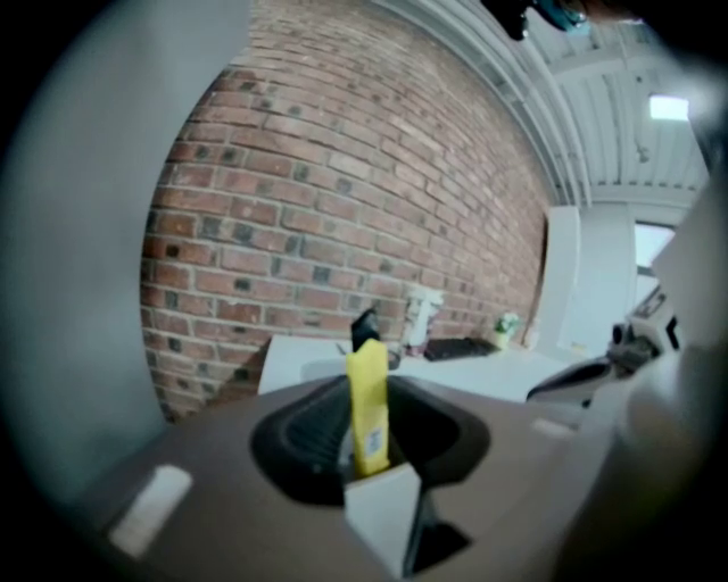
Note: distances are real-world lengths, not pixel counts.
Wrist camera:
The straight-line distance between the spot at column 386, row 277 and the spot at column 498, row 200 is 29.9 in.
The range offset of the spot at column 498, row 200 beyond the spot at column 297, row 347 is 12.2 in.
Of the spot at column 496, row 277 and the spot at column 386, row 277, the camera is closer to the spot at column 386, row 277.
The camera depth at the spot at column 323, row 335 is 17.1 in.
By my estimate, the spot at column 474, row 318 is 28.0 in from the camera.
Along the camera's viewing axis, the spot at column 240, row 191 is 11.7 in out.
